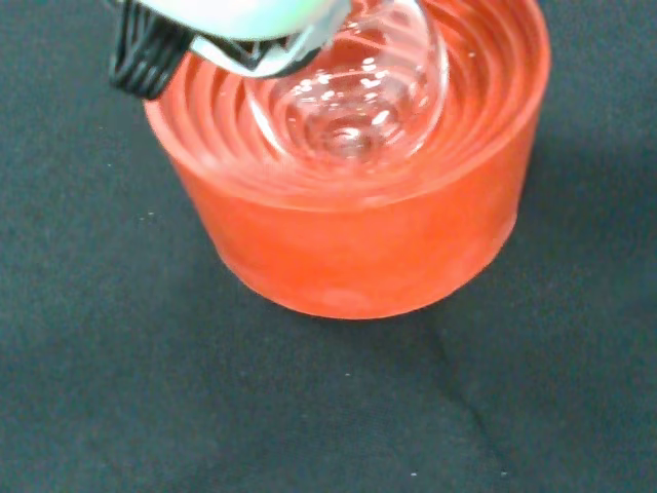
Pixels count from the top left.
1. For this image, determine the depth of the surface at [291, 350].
16.4cm
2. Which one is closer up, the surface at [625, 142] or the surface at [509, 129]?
The surface at [509, 129]
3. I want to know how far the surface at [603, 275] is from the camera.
16.7cm
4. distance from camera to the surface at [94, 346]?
17.0cm
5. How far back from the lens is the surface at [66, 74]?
22.4cm
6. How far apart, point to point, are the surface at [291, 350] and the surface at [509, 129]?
7.8cm
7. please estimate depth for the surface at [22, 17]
24.2cm
